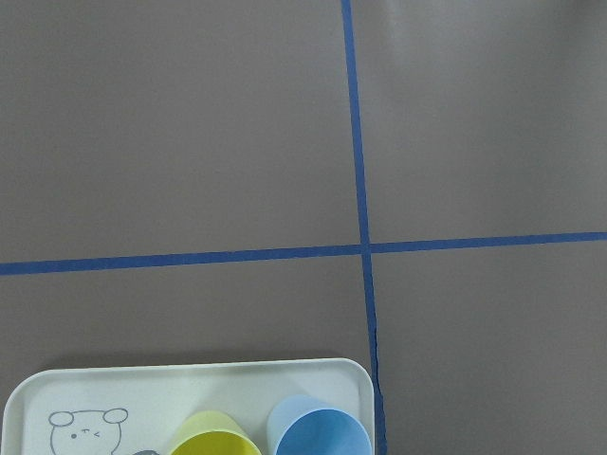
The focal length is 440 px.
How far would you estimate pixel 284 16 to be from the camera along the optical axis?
0.448 meters

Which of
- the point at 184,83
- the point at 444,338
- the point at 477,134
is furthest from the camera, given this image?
the point at 477,134

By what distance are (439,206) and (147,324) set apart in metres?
0.311

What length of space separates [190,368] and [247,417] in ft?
0.223

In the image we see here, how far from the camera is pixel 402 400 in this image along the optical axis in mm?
433

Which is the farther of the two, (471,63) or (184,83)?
(471,63)

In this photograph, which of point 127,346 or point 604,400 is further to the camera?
point 604,400

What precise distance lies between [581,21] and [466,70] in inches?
7.56

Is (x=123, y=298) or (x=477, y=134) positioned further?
(x=477, y=134)

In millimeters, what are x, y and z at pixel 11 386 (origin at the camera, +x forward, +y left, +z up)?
(352, 235, -126)

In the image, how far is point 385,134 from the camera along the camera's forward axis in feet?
1.513

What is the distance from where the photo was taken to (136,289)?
1.261 ft

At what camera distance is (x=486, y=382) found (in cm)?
45.8

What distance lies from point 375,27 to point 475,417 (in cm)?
42.2

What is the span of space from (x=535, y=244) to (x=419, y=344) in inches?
7.08

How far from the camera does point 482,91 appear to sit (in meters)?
0.498

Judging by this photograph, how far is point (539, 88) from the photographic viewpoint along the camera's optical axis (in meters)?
0.519

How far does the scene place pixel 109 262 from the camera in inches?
15.02

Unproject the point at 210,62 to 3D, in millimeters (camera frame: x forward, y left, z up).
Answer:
(423, 90, 161)

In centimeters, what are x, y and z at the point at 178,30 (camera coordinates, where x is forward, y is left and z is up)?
(41.9, 11.9, 19.0)

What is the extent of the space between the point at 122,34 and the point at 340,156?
0.767 feet

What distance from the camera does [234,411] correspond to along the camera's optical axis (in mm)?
392

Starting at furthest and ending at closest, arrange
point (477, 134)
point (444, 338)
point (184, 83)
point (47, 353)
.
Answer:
point (477, 134) → point (444, 338) → point (184, 83) → point (47, 353)
